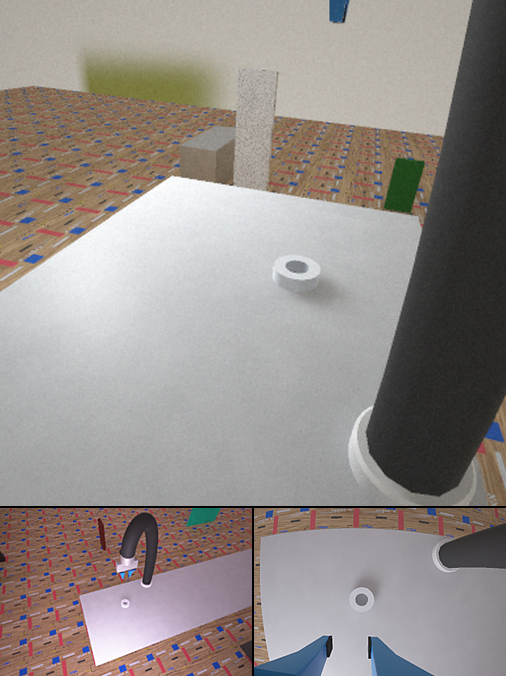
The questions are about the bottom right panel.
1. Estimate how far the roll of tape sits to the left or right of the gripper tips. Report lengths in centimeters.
Right 0.6 cm
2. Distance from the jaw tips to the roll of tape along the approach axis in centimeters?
27.9 cm
